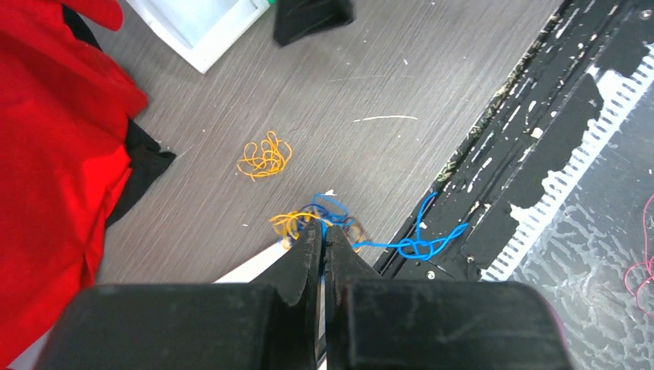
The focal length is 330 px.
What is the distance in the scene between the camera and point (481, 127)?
41.3 cm

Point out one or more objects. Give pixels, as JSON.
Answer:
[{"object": "knotted blue strand", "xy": [420, 244]}]

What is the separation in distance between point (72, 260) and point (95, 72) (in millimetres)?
243

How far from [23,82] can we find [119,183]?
17.1 cm

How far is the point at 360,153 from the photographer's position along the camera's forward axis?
16.87 inches

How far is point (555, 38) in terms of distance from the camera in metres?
0.400

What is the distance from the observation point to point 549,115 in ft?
1.325

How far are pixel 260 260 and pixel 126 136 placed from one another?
9.68 inches

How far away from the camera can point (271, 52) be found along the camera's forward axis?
43.4 cm

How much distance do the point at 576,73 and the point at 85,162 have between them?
1.968 ft

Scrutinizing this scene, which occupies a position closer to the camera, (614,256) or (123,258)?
(614,256)

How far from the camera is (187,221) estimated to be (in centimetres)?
45.4

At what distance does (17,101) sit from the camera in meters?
0.283

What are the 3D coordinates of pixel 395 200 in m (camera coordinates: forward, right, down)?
(0.427, 0.088, 0.018)

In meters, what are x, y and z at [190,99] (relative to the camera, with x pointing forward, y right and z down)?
(0.447, -0.184, -0.118)

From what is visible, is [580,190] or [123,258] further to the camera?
[123,258]

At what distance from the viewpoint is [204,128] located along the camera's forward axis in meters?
0.447
